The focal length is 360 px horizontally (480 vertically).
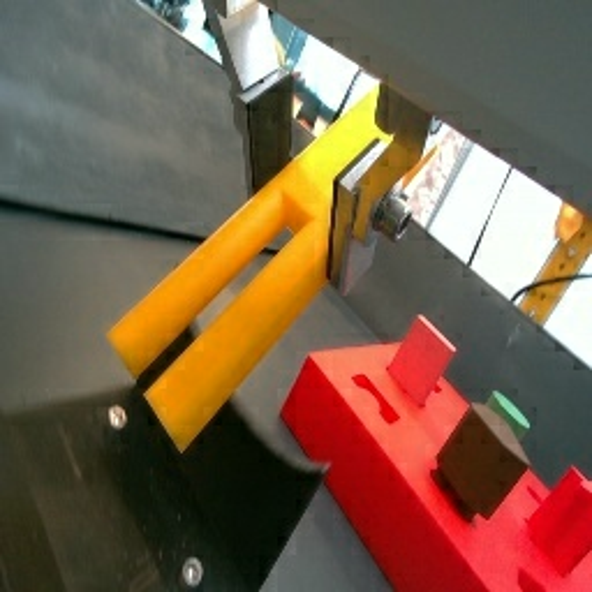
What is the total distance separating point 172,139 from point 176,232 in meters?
0.086

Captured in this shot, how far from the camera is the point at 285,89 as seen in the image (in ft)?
0.442

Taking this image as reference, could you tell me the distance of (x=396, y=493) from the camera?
240mm

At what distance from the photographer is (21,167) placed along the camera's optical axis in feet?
0.970

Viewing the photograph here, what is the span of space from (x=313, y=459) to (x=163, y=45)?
15.94 inches

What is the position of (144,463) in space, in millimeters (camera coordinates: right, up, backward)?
(-78, -68, -194)

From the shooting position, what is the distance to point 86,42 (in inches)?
14.08

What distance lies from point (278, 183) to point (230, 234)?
0.025 m

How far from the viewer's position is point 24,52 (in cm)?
30.9

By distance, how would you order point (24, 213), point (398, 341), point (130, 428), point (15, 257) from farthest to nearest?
point (398, 341) > point (24, 213) > point (15, 257) > point (130, 428)

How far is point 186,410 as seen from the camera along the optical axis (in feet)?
0.342

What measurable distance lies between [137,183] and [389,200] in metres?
0.342

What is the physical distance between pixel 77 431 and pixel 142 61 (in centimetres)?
34.6

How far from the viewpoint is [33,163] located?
30.3cm

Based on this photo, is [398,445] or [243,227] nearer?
[243,227]

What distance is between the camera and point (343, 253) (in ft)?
0.387

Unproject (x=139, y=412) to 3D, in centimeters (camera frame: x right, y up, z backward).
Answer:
(-8.9, -5.2, -21.4)

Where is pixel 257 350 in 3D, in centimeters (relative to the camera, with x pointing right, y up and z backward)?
(-1.0, -1.3, -11.5)

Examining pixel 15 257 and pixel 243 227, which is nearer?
pixel 243 227

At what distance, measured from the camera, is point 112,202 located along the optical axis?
35.7cm

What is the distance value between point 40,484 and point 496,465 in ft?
0.831

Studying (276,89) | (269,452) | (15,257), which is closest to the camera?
(276,89)

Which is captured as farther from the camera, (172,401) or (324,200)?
(324,200)
